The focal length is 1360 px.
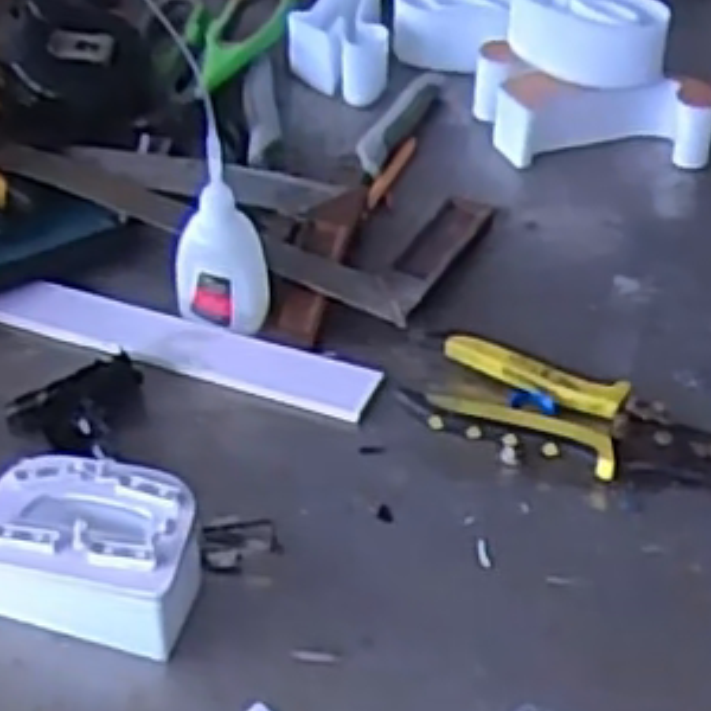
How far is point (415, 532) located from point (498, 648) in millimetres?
65

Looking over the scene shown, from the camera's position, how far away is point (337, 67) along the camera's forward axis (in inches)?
31.42

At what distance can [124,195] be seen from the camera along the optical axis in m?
0.722

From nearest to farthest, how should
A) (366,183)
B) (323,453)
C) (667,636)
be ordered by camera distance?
(667,636) < (323,453) < (366,183)

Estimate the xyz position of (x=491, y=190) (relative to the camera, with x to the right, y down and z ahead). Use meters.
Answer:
(0.077, -0.093, 0.768)

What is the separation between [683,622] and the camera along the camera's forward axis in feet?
1.865

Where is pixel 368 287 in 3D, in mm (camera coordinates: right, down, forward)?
(7, -33, 674)

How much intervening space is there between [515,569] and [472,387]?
99 millimetres

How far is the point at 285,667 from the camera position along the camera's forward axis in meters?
0.549

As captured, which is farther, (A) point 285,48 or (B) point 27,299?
(A) point 285,48

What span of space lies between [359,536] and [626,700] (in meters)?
0.131

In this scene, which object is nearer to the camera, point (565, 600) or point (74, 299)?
point (565, 600)

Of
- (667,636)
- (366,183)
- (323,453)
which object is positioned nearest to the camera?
(667,636)

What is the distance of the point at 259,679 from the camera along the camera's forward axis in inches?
21.50

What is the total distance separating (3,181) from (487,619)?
13.40 inches

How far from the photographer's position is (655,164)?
0.787 metres

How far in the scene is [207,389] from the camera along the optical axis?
64.9cm

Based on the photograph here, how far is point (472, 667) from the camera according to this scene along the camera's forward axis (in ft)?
1.809

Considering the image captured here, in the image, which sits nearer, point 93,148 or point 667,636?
point 667,636

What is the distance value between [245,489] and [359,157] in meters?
0.224

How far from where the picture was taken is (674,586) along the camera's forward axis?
57.9cm

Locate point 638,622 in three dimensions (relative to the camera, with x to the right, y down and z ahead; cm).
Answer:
(11.8, 11.1, 56.9)

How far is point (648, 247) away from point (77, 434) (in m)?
0.316
